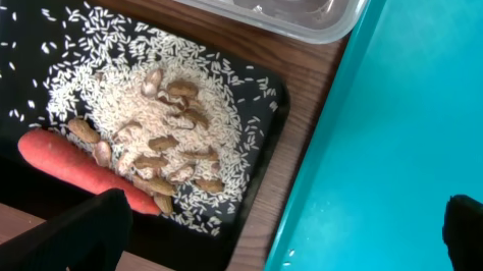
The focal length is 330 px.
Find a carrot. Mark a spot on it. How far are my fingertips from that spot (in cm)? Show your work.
Where the fingertips would meet: at (285, 207), depth ≈ 9.5 cm
Carrot: at (48, 151), depth ≈ 27.9 cm
Ahead = object depth − fingertip depth = 27.9 − 9.5 = 18.4 cm
Right of the fingertips ≈ -20.4 cm
Down from the fingertips ≈ 1.8 cm
Distance = √(ahead² + right² + down²) = √(18.4² + (-20.4)² + 1.8²) = 27.5 cm
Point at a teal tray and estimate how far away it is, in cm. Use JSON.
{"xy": [469, 106], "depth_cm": 26.0}
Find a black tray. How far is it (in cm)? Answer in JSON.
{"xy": [193, 252], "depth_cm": 29.5}
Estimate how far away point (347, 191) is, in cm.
28.5
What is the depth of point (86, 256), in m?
0.078
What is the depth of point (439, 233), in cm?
28.7
